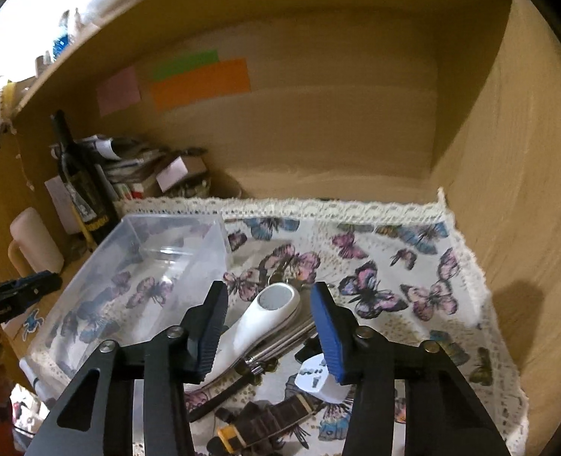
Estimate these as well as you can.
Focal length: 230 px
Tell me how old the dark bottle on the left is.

Can't tell from the photo.

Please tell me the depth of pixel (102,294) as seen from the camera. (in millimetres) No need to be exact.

262 mm

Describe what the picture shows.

A black gripper reaches over a butterfly-patterned cloth with lace trim holding several dark and white objects, beside a clear plastic bin and a dark bottle, with wooden panels around them.

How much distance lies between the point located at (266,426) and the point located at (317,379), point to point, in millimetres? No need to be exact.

56 mm

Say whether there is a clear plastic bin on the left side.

Yes, there is.

